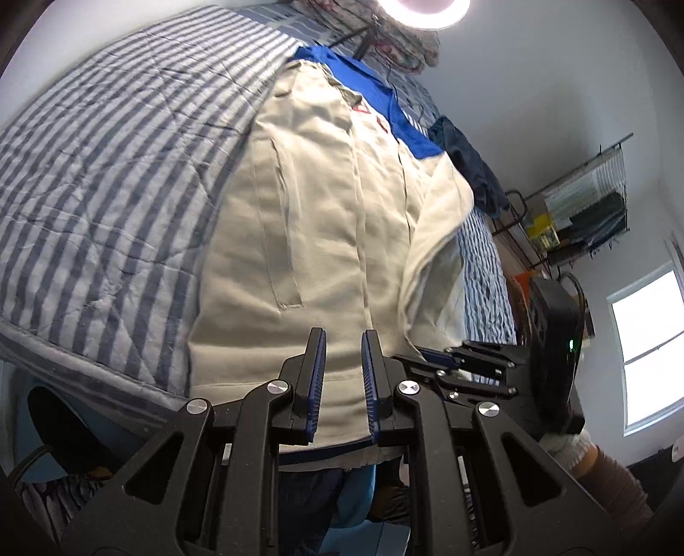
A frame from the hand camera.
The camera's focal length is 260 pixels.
Input: camera to the spot at (550, 135) distance pls
Roughly is fine. Tell me briefly.
Output: I'd say 1.4m.
Input: whether the spot at (134, 243) is farther from the viewer than the spot at (532, 178)
True or false?
Output: false
Input: How far back from the lens is the spot at (497, 159)? Roughly is fine. Tell me briefly.
Output: That's 1.8m.
Input: What distance is the spot at (491, 116) from the camera at? Roughly is fine. Tell me briefly.
Output: Somewhere near 1.5m.
Input: At what distance from the camera does the spot at (472, 318) appear? Roughly is fine. Tell me briefly.
Output: It's about 0.4m away.
Input: Under 1.1m from the camera, the spot at (517, 125)? True or false?
Output: false
Input: How far is the spot at (550, 135) to the spot at (134, 243)? Roughly is fine. Tell me briefly.
Output: It comes to 2.5m.
